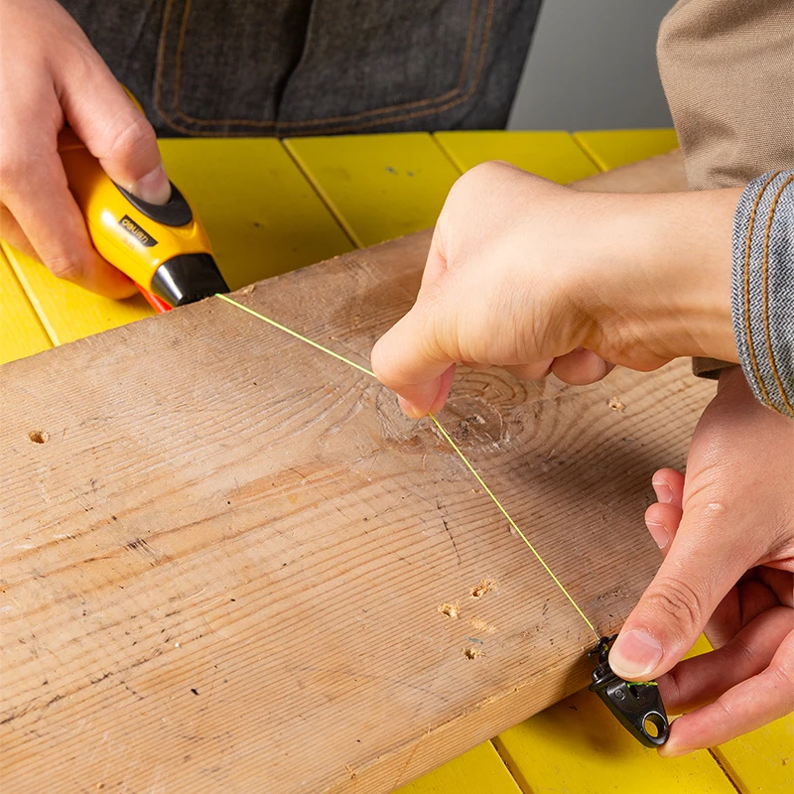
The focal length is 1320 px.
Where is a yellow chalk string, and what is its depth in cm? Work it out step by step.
Position in the image: (442, 433)
Opposite edges: (218, 293), (599, 635)
Apparent size = √((599 − 218)² + (635 − 293)²) = 512 px
Physical size ≈ 18.0 cm
Depth = focal length × physical size / apparent size = 1320 × 18.0 / 512 = 46.4 cm
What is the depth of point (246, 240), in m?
0.591
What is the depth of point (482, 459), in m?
0.467
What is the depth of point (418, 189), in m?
0.661
